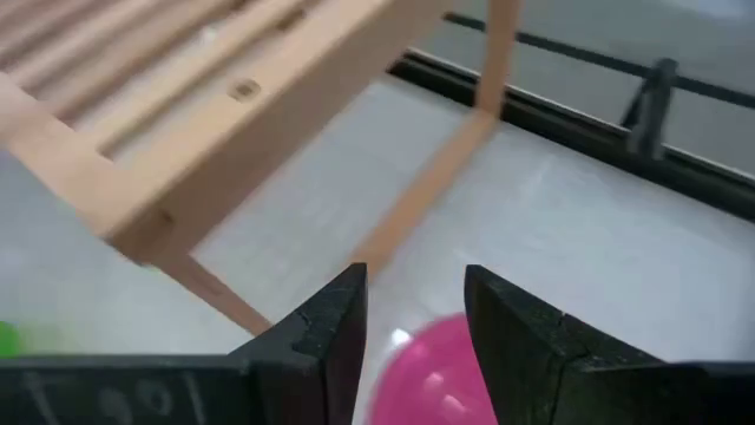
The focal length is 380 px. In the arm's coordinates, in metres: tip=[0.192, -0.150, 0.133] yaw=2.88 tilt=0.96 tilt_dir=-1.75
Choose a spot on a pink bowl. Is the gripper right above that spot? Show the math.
Pink bowl: pixel (431, 391)
Going straight down, the gripper lands at: (427, 380)
Gap right in the picture ≈ 0.002 m
Gap up in the picture ≈ -0.006 m
Picture right, in the arm's axes = (cos(yaw), sin(yaw)) = (cos(2.88), sin(2.88)) = (-0.966, 0.259)
Picture up, in the arm's axes = (-sin(yaw), cos(yaw)) = (-0.259, -0.966)
Move = gap right · picture right + gap up · picture up = 0.002 · (-0.966, 0.259) + (-0.006) · (-0.259, -0.966) = (0.000, 0.006) m
Target = tip + move = (0.192, -0.150) + (0.000, 0.006) = (0.192, -0.144) m
Length of the move = √(0.000² + 0.006²) = 0.006 m
Lined up (within 0.02 m)? 0.006 < 0.02, so yes
